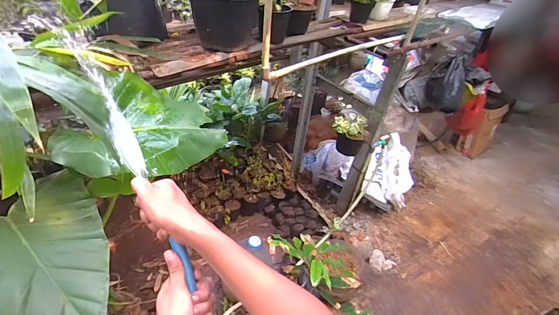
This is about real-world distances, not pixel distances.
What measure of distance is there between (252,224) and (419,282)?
1.085 metres

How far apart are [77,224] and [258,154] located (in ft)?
5.698

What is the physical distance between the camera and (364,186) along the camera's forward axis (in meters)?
2.057

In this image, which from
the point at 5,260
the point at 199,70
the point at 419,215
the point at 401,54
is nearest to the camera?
the point at 5,260

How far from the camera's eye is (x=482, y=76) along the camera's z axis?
205.9 cm

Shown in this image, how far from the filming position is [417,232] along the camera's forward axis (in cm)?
212.6

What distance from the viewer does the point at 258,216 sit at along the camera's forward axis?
212.6 centimetres

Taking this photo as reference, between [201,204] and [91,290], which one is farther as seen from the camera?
[201,204]

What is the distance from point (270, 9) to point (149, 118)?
0.469m

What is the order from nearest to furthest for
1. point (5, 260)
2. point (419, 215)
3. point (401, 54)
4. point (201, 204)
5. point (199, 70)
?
point (5, 260) → point (401, 54) → point (199, 70) → point (201, 204) → point (419, 215)

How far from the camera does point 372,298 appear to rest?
1640 mm

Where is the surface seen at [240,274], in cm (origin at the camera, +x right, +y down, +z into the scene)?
(-5.1, 15.0, 39.3)

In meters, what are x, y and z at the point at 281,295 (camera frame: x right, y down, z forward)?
(0.003, 0.172, 0.383)

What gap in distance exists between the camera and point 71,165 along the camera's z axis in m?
0.663

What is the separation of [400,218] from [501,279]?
0.653 meters

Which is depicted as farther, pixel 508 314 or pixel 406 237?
pixel 406 237

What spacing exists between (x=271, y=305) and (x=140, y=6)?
1004 millimetres

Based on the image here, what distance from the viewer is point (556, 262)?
198.1 centimetres

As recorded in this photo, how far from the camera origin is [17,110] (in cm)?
29.6

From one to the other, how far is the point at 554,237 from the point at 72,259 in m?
2.811

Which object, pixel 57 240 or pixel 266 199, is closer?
pixel 57 240

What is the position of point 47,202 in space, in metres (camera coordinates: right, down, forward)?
(-0.539, 0.105, 0.710)

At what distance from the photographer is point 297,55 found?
2.010m
